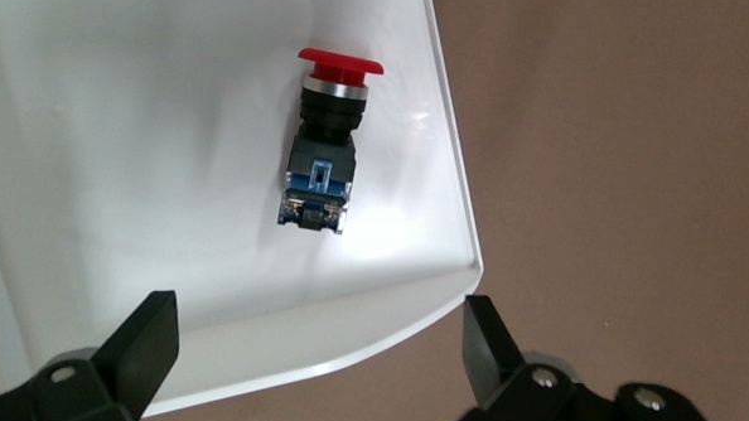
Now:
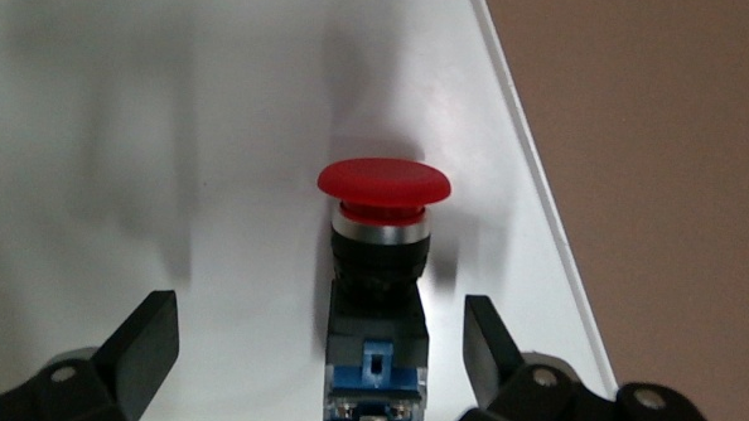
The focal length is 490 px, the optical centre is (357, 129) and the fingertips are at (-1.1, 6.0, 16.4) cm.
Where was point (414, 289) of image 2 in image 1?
[350, 137]
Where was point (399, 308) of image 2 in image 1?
[339, 144]
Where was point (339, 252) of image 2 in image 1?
[305, 101]
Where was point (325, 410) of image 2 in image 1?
[282, 204]
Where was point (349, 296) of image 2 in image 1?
[308, 132]
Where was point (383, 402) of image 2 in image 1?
[321, 203]
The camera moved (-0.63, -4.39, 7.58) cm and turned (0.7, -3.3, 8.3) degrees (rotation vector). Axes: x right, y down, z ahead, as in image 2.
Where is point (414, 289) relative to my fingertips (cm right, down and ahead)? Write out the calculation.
In image 1: (350, 137)
Lens distortion: small
With the camera's turn undone = (350, 137) rotated by (-0.7, 3.3, -8.3) degrees = (380, 142)
Parallax in y = 142 - 289 = -147 px
Pixels from centre = 142 - 129 = 13 px
Depth = (focal length * move down - pixels from centre * move ahead) / parallax = (490 * (-4.39) - 13 * 7.58) / (-147) = (-2151.1 - 98.54) / (-147) = -2249.64 / (-147) = 15.3 cm
Right of the camera = (x - centre x) * depth / focal length = (414 - 357) * 15.3 / 490 = 1.8 cm
Down from the camera = (y - centre y) * depth / focal length = (289 - 129) * 15.3 / 490 = 5.0 cm
Offset = (right, down, depth) - fingertips = (1.8, 5.0, 15.3) - (-1.1, 6.0, 16.4) = (2.9, -1.0, -1.1) cm
Between the fingers? maybe
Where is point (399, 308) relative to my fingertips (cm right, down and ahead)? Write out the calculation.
In image 1: (339, 144)
Lens distortion: small
With the camera's turn undone = (339, 144) rotated by (-0.7, 3.3, -8.3) degrees = (370, 150)
Parallax in y = 150 - 308 = -158 px
Pixels from centre = 150 - 129 = 21 px
Depth = (focal length * move down - pixels from centre * move ahead) / parallax = (490 * (-4.39) - 21 * 7.58) / (-158) = (-2151.1 - 159.18) / (-158) = -2310.28 / (-158) = 14.6 cm
Right of the camera = (x - centre x) * depth / focal length = (399 - 357) * 14.6 / 490 = 1.3 cm
Down from the camera = (y - centre y) * depth / focal length = (308 - 129) * 14.6 / 490 = 5.3 cm
Offset = (right, down, depth) - fingertips = (1.3, 5.3, 14.6) - (-1.1, 6.0, 16.4) = (2.4, -0.7, -1.8) cm
Between the fingers? maybe
